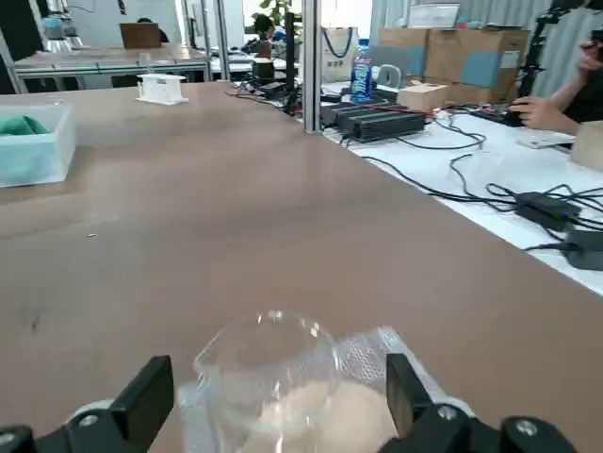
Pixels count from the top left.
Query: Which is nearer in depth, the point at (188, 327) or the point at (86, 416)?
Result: The point at (86, 416)
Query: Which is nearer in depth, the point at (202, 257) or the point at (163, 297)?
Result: The point at (163, 297)
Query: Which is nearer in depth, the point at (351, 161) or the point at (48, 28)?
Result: The point at (351, 161)
